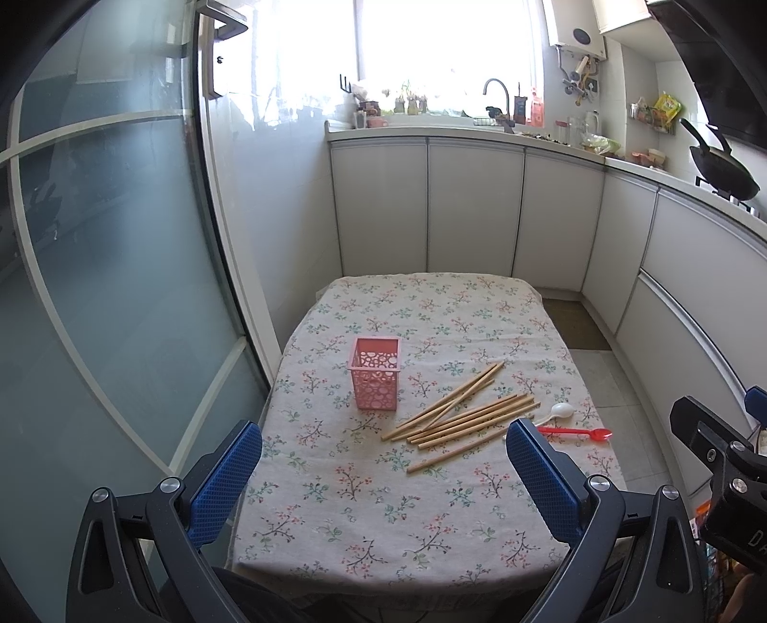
white spoon visible: True.
the floral tablecloth at x=384, y=518 distance to camera (millimetres): 340
the pink perforated holder depth (millimetres): 436
red spoon (x, y): x=575, y=432
